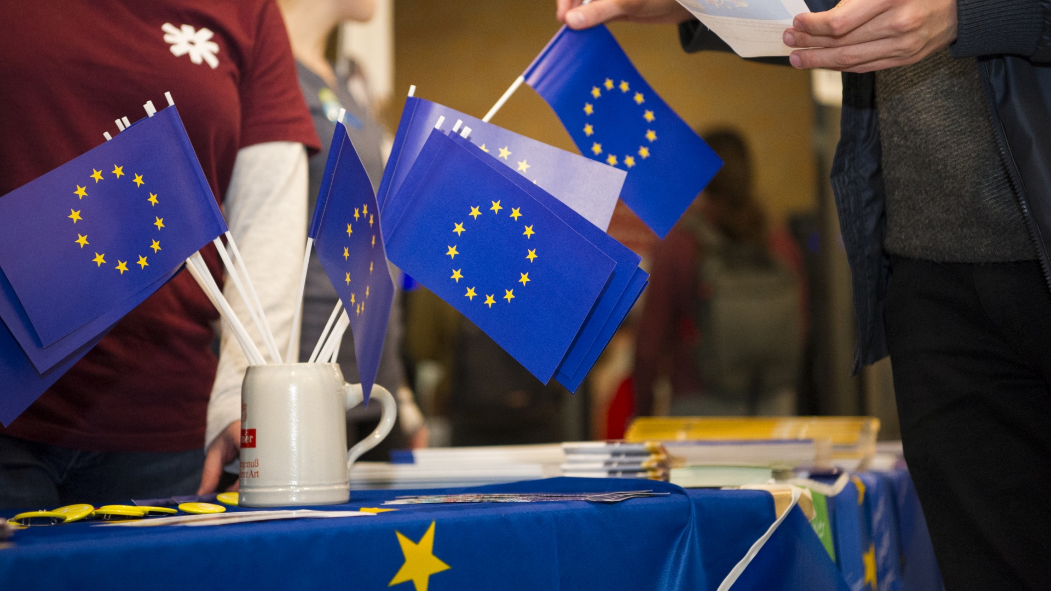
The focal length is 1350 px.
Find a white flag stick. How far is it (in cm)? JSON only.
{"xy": [253, 295], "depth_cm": 134.5}
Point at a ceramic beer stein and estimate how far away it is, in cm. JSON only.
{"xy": [302, 434], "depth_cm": 128.1}
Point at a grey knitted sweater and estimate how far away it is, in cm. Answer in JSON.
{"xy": [945, 167], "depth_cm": 149.7}
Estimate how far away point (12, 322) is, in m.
1.263
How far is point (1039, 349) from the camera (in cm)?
142.7
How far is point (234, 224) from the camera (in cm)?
166.7
